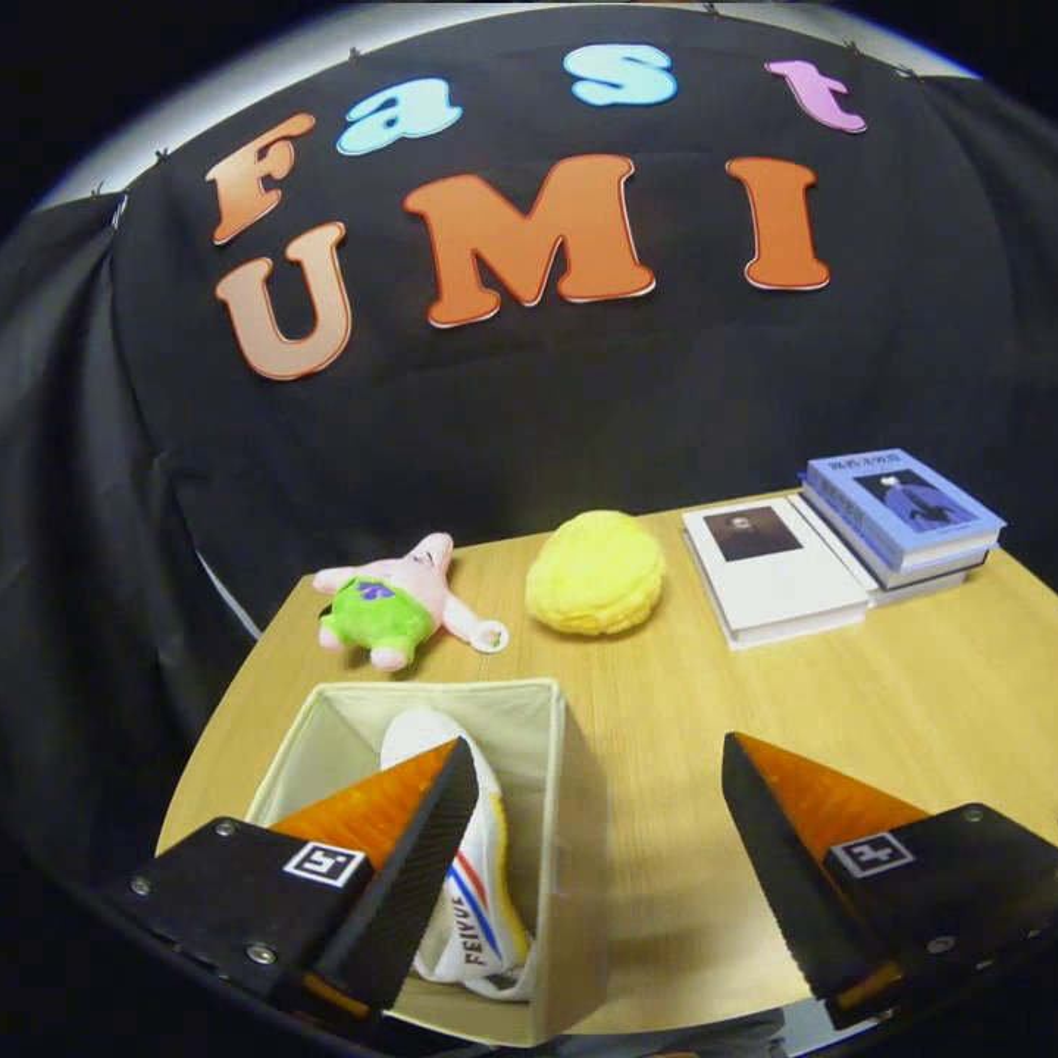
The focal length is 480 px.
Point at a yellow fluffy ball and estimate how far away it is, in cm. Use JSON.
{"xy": [595, 573], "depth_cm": 48.6}
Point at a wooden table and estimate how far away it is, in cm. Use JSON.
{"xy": [966, 689], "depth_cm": 35.1}
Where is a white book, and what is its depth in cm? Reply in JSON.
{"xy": [775, 570], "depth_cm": 53.3}
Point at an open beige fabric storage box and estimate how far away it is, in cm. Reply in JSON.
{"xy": [523, 703], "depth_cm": 26.4}
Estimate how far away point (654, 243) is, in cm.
60.1
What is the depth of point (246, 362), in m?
0.642
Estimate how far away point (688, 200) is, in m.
0.556
